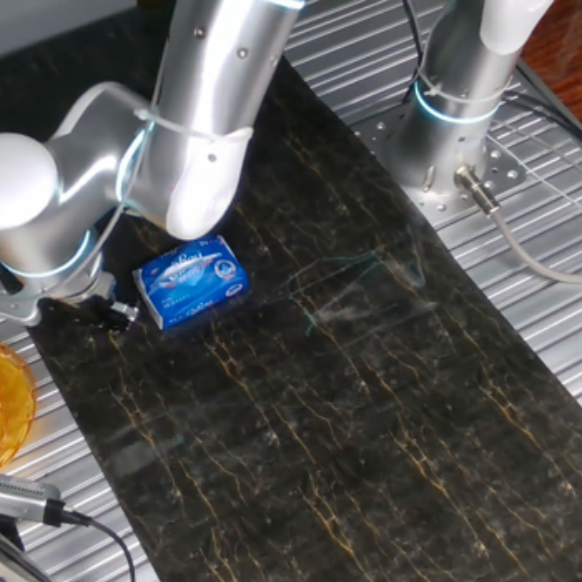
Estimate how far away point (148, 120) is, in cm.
71.7
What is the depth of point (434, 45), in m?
1.016
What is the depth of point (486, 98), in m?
1.044
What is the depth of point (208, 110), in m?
0.666
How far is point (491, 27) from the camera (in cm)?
91.8
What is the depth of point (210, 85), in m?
0.655
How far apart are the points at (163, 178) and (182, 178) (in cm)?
1.8
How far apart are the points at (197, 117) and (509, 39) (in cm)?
48.5
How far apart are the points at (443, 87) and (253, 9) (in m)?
0.489
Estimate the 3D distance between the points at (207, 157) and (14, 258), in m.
0.212
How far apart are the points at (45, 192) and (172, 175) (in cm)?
11.2
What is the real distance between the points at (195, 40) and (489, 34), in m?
0.453
